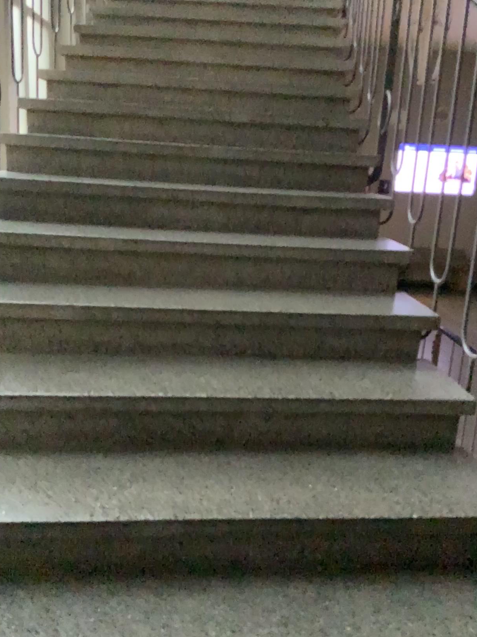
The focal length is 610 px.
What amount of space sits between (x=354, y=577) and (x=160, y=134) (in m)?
2.07

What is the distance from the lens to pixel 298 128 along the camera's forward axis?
2858mm

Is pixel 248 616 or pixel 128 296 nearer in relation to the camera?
pixel 248 616

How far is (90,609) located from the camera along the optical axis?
1.26m

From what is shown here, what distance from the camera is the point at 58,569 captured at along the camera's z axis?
1365 mm

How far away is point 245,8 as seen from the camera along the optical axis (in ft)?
13.1

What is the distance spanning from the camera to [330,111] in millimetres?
2998

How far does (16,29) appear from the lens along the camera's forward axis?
2.75 m

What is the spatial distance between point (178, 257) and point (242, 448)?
78cm

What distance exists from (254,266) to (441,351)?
0.69 meters

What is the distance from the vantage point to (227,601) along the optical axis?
130 cm

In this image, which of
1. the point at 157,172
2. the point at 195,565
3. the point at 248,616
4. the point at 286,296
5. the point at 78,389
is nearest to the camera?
the point at 248,616

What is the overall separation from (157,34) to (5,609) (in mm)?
3294

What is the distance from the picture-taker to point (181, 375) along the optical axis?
171cm

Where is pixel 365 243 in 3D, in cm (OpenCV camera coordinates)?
(47, -28, 224)

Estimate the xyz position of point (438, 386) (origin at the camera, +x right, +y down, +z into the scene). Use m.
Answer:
(0.57, 0.19, 1.73)

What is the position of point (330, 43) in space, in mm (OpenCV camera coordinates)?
(549, -1638, 3646)

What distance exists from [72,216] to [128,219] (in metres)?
0.20

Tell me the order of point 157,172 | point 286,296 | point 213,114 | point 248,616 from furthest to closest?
point 213,114
point 157,172
point 286,296
point 248,616

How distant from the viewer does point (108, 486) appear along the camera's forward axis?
1428 mm

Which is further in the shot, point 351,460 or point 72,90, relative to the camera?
point 72,90

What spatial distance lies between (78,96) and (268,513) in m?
2.41

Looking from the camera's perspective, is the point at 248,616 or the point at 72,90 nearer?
the point at 248,616
